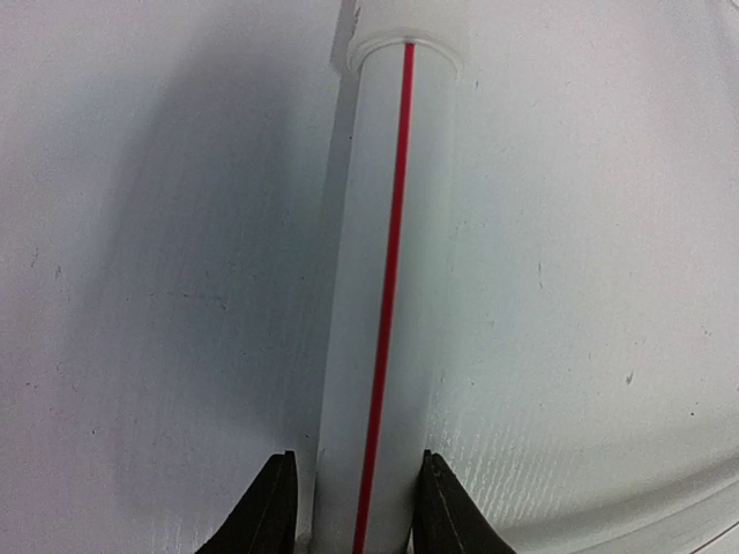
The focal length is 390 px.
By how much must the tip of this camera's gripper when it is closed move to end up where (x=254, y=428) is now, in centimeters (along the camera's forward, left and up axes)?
(0.9, 3.0, 0.7)

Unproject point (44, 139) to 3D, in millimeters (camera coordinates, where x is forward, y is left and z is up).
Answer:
(97, 105, 44)

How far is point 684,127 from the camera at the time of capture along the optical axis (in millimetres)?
143

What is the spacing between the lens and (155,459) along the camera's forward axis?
9.7 centimetres

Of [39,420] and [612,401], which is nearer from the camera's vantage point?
[39,420]

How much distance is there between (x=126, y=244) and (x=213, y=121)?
0.145ft

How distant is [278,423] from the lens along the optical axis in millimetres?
104

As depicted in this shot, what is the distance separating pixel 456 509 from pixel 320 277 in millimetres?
69

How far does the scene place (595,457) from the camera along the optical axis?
0.394ft

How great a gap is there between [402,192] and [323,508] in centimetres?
8.0

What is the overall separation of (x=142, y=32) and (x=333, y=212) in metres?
0.094

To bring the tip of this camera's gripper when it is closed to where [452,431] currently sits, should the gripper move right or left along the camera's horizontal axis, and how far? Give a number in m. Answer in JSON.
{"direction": "right", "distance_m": 0.028}

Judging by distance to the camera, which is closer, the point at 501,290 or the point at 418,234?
the point at 418,234

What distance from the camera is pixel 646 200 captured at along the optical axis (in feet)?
0.434

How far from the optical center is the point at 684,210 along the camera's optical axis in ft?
0.450

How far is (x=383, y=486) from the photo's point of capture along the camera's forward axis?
0.270 ft

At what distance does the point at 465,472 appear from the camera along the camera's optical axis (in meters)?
0.111

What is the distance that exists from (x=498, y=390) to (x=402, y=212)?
0.221ft

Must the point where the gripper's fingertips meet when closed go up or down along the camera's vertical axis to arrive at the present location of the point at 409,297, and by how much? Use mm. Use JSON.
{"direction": "up", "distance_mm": 46}

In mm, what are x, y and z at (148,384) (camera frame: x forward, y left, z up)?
(98, 60, -33)

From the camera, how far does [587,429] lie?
12.0cm

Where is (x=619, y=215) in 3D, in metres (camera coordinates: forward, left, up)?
(0.129, -0.101, 0.021)

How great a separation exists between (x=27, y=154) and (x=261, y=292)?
97mm

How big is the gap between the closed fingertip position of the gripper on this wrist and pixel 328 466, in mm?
11

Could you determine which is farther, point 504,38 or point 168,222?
point 504,38
